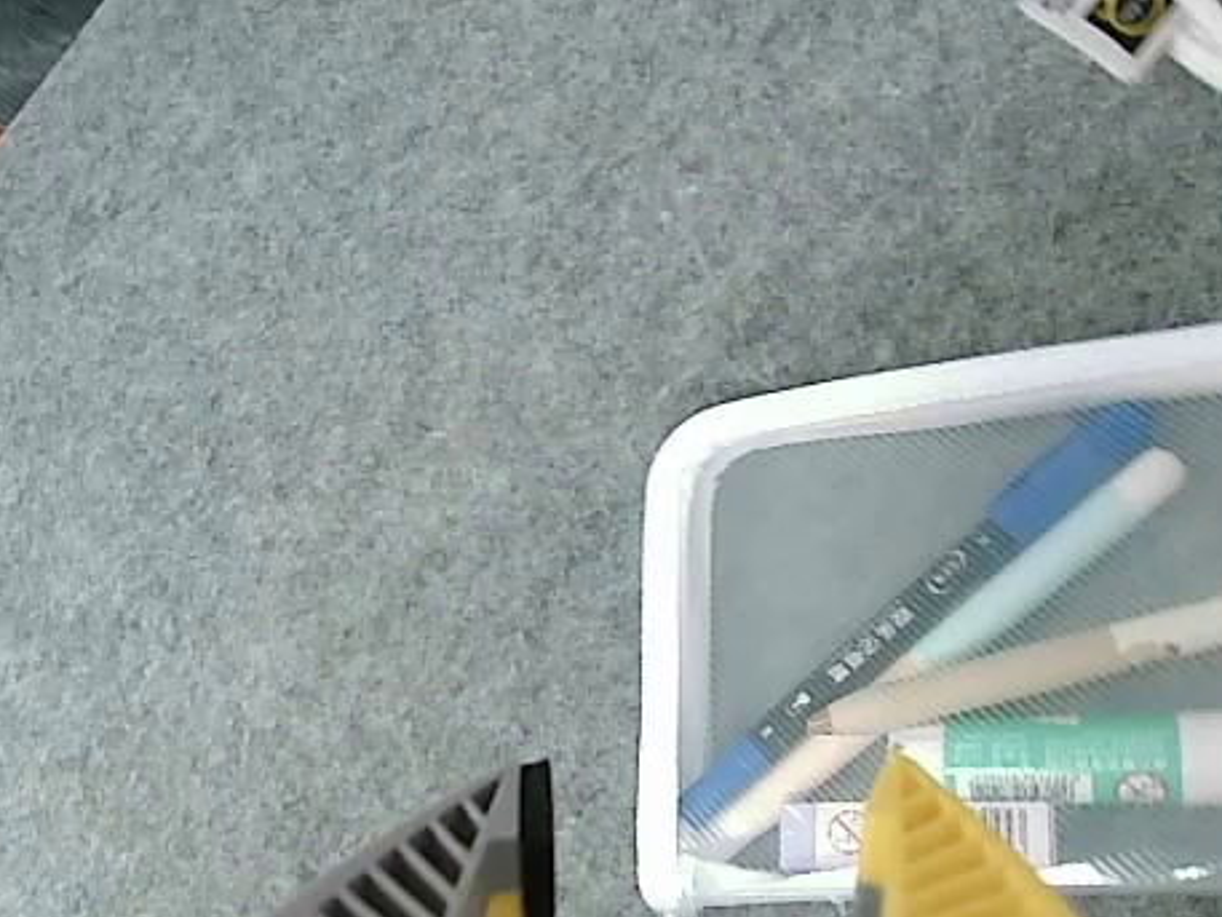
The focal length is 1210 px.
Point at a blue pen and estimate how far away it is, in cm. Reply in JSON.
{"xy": [1108, 437], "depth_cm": 28.1}
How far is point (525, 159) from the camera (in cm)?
36.8
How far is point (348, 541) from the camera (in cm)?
36.1
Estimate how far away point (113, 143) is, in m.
0.434
